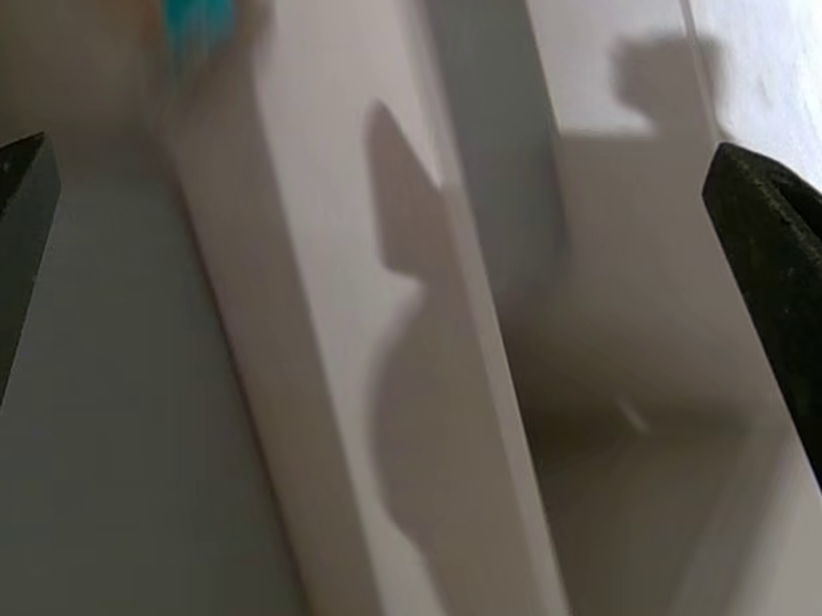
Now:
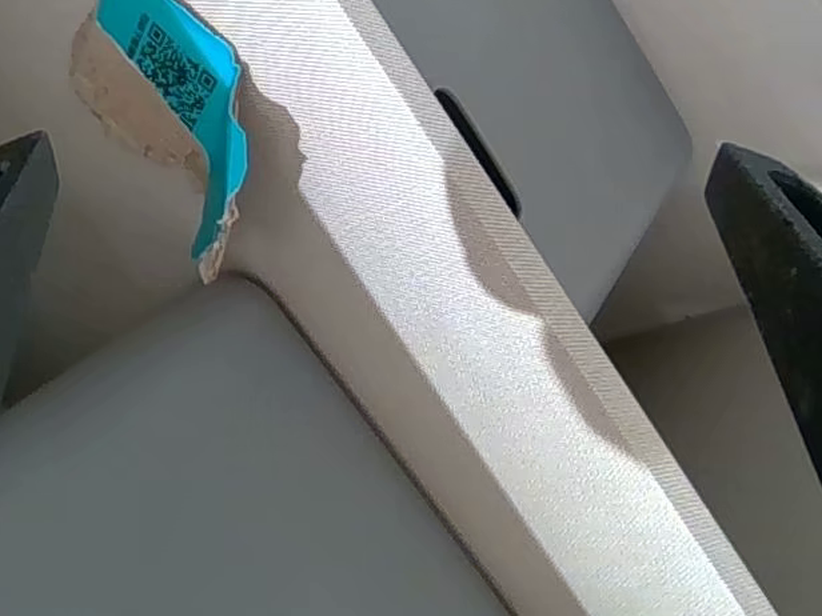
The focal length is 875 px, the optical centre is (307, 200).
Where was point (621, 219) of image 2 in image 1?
[497, 273]
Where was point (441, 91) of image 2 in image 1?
hidden
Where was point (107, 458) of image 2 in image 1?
out of view
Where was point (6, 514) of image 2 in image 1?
out of view
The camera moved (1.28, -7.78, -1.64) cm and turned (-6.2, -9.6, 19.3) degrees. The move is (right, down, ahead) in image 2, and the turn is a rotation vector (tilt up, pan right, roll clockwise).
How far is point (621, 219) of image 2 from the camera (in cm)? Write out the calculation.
Same point in image 1: (497, 273)
Lens distortion: small
Without the rotation = (497, 273) rotated by (6.2, 9.6, -19.3) degrees = (654, 85)
Disparity in y = 85 - 219 = -134 px
Pixels from centre = 85 - 200 = -115 px
Depth = (focal length × move down - pixels from centre × move ahead) / disparity = (875 × (-7.78) - (-115) × (-1.64)) / (-134) = (-6807.5 - 188.6) / (-134) = -6996.1 / (-134) = 52.2 cm
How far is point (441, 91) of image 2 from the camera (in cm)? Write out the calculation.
Same point in image 1: hidden, so can't triangulate
Depth by eye ≈ 46.1 cm
